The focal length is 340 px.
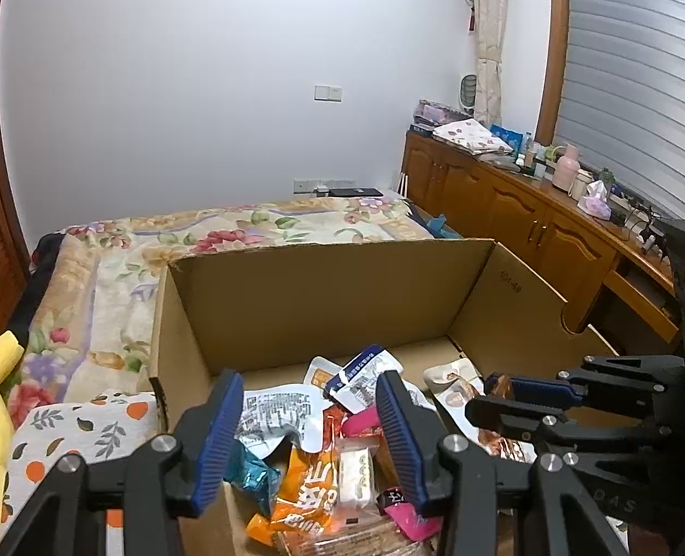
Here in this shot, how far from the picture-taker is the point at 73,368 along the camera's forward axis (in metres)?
0.469

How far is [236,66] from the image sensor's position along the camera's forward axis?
148.9 centimetres

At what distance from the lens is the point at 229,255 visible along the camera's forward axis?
0.230 m

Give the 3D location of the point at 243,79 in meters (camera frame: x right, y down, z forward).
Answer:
(-0.515, -1.096, 1.548)

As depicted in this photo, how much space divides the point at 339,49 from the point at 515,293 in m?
1.916

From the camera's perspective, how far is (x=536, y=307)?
0.887 ft

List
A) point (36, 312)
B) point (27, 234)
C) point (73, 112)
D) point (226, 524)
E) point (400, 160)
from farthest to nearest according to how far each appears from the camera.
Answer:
point (400, 160), point (27, 234), point (73, 112), point (36, 312), point (226, 524)

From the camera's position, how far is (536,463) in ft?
0.208

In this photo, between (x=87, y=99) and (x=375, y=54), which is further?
(x=375, y=54)

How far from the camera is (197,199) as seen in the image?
6.010 feet

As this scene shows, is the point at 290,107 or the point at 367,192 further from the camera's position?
the point at 367,192

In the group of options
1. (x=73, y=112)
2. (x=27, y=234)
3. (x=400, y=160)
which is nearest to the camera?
(x=73, y=112)

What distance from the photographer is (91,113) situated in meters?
1.255

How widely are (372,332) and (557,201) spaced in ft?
4.445

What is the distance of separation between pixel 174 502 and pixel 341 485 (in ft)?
0.552

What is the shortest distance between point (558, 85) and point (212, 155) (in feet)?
6.722

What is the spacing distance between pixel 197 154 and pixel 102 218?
2.308 ft

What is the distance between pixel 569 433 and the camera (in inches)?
4.30

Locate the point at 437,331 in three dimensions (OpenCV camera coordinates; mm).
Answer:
(106, 58, 361)

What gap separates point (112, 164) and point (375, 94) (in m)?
1.622

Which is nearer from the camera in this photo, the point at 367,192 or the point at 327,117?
the point at 327,117

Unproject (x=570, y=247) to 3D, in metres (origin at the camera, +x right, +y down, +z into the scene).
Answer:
(0.973, -0.140, 1.184)

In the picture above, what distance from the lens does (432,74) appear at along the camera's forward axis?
6.311 ft
